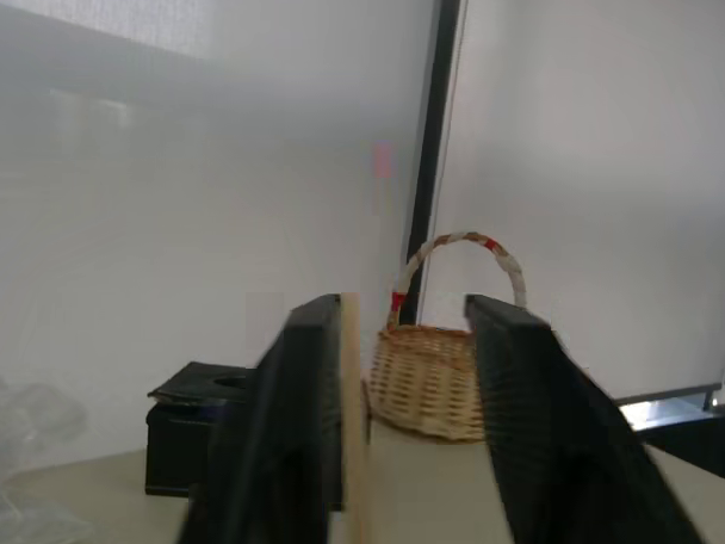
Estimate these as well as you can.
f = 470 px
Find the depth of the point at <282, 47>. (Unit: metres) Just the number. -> 0.677
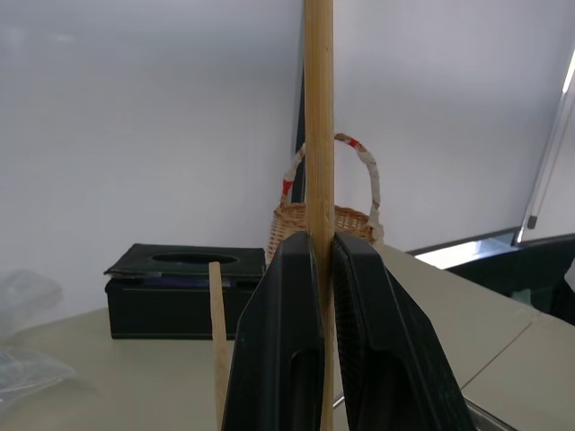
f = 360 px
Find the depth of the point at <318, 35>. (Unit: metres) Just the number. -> 0.089
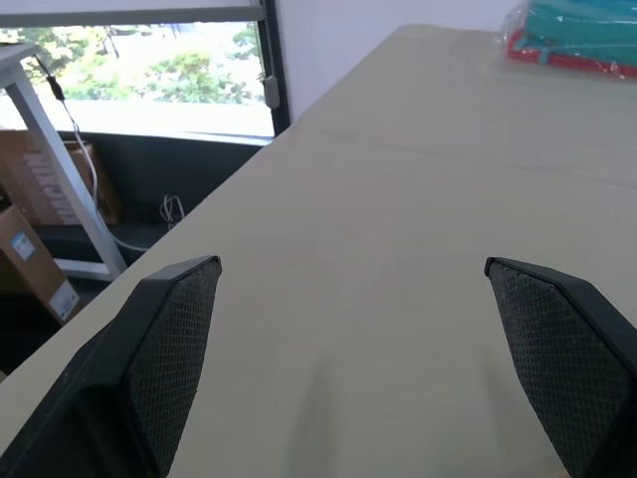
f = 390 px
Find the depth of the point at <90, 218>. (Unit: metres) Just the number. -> 1.158
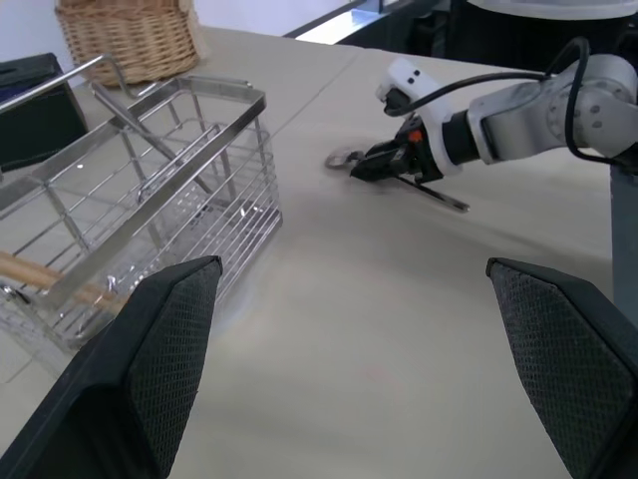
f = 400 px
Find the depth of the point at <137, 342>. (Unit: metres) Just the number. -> 0.062
